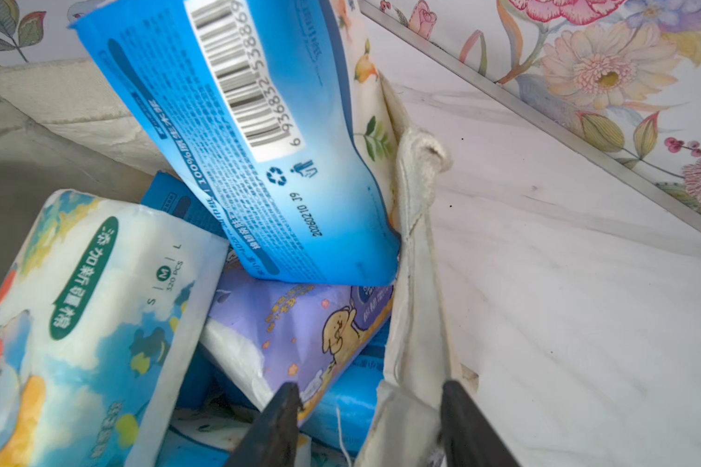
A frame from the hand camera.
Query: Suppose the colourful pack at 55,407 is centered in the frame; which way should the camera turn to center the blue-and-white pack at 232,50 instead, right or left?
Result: Right
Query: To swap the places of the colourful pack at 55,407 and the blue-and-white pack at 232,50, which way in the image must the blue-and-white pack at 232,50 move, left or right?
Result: Left
